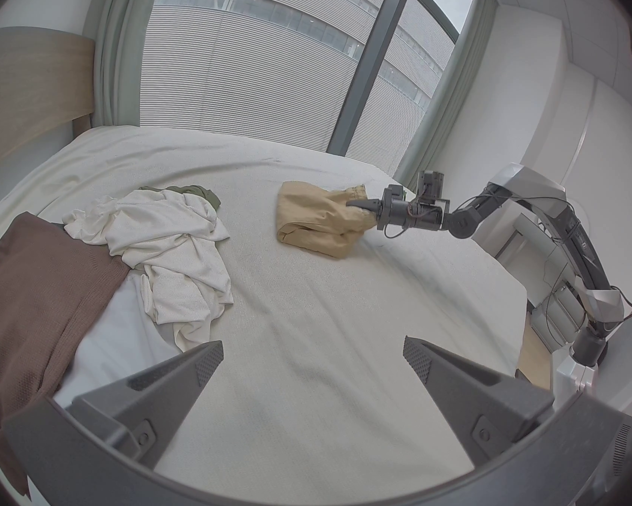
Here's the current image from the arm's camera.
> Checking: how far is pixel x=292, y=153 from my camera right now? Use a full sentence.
The distance between the camera and pixel x=292, y=153 comes out to 912 mm.
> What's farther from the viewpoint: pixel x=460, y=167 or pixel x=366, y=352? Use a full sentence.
Comparing pixel x=366, y=352 and pixel x=460, y=167, the more distant object is pixel x=460, y=167.
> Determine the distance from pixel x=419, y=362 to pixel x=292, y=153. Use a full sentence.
The segment joining pixel x=419, y=362 and pixel x=292, y=153 has a length of 1017 mm.
